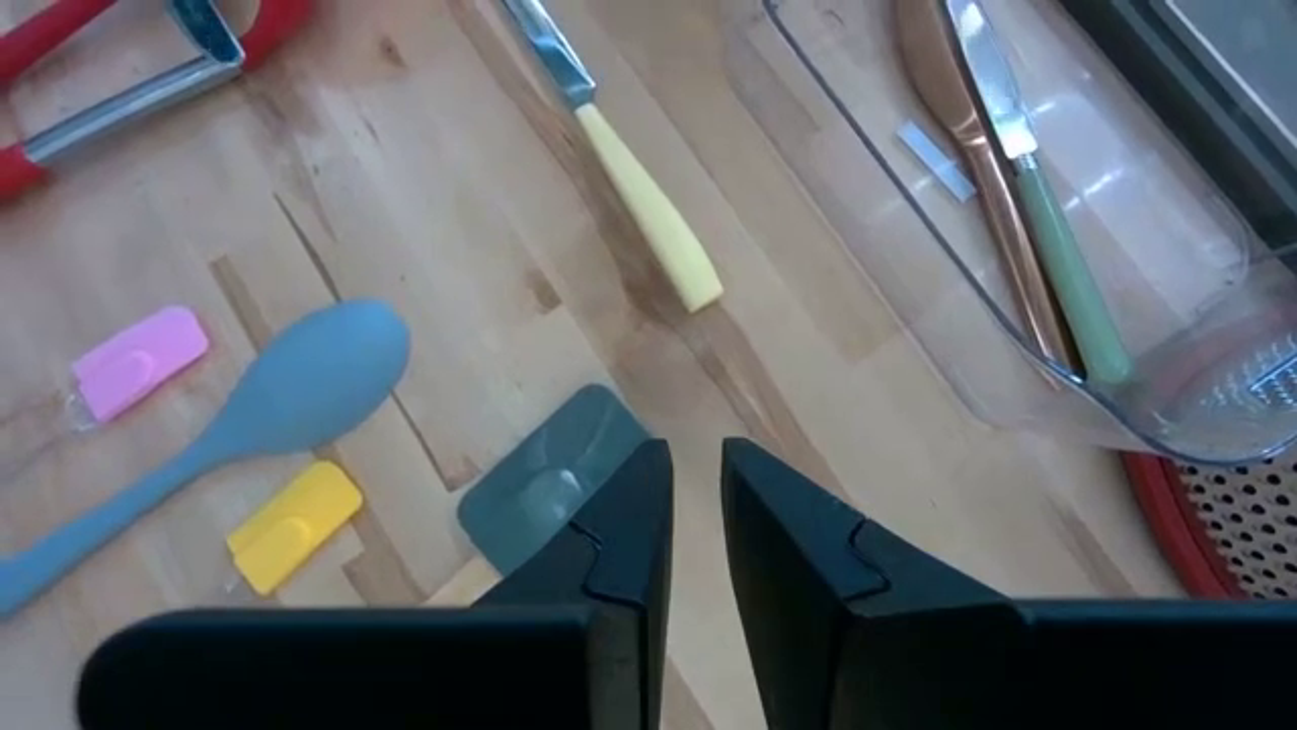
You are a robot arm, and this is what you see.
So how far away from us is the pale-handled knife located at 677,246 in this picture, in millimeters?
The camera is 286 mm from the pale-handled knife located at 677,246.
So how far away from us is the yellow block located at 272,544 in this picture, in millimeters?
The camera is 282 mm from the yellow block located at 272,544.
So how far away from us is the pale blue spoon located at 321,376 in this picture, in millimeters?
The camera is 293 mm from the pale blue spoon located at 321,376.
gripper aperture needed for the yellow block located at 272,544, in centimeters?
Probably around 2.9 cm.
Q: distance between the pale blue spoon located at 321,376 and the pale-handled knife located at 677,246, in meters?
About 0.168 m apart.
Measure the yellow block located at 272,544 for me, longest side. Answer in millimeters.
Estimated 59 mm.
